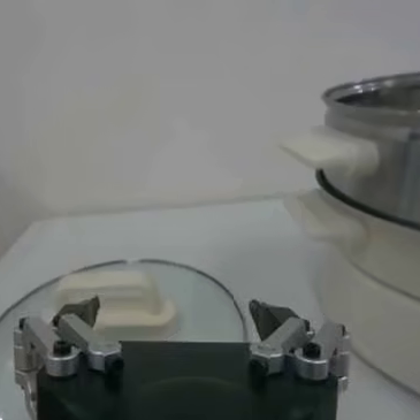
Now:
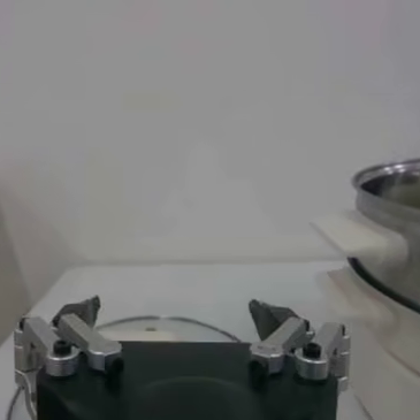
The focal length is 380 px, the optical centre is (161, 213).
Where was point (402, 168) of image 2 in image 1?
[372, 86]
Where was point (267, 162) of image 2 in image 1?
[234, 97]
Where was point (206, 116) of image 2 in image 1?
[168, 49]
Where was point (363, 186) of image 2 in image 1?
[334, 100]
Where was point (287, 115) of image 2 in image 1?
[253, 44]
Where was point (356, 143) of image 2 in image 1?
[324, 72]
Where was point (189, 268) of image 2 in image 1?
[158, 212]
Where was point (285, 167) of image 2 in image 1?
[253, 101]
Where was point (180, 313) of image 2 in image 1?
[150, 255]
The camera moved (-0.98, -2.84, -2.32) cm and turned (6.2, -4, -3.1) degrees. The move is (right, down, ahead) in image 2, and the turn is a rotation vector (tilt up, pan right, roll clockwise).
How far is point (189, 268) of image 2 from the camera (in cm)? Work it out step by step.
In image 1: (158, 212)
Lens distortion: small
With the camera's turn undone = (158, 212) rotated by (-6.2, 4, 3.1) degrees = (184, 254)
Parallax in y = 254 - 268 = -14 px
Pixels from centre = 254 - 213 = 41 px
Depth = (focal length * move down - pixels from centre * move ahead) / parallax = (380 * (-2.84) - 41 * (-2.32)) / (-14) = (-1079.2 - (-95.12)) / (-14) = -984.08 / (-14) = 70.3 cm
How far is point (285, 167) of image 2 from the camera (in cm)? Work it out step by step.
In image 1: (253, 101)
Lens distortion: small
With the camera's turn undone = (253, 101) rotated by (-6.2, 4, 3.1) degrees = (284, 148)
Parallax in y = 148 - 167 = -19 px
Pixels from centre = 148 - 213 = -65 px
Depth = (focal length * move down - pixels from centre * move ahead) / parallax = (380 * (-2.84) - (-65) * (-2.32)) / (-19) = (-1079.2 - 150.8) / (-19) = -1230 / (-19) = 64.7 cm
